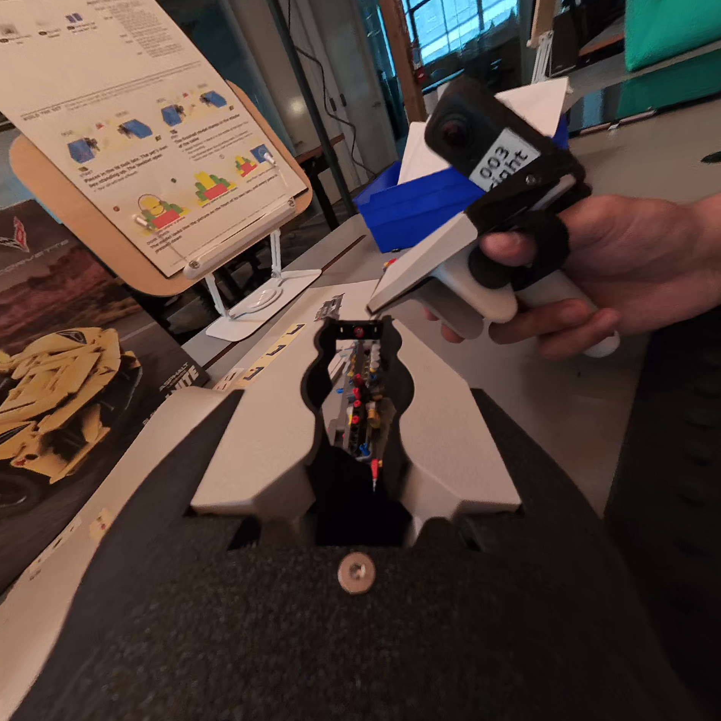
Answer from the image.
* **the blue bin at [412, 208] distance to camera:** 471 millimetres
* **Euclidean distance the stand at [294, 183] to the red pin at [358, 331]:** 496 millimetres
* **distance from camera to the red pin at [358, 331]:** 142 millimetres
